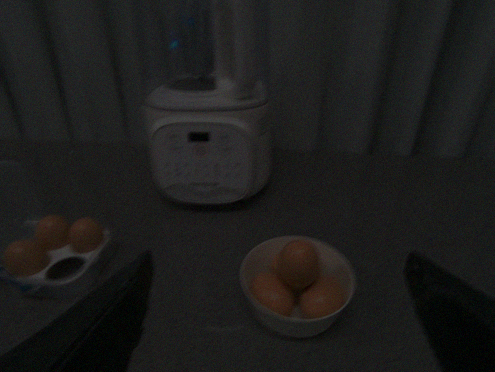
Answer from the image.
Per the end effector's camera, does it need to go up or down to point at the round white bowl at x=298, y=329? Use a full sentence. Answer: For the fingers to point right at the round white bowl at x=298, y=329, the wrist-cam view says move down.
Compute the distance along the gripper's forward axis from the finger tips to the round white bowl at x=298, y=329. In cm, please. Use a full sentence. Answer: Ignoring sideways offset, the round white bowl at x=298, y=329 is ahead of the fingertips along the gripper's pointing direction by 11.1 centimetres.
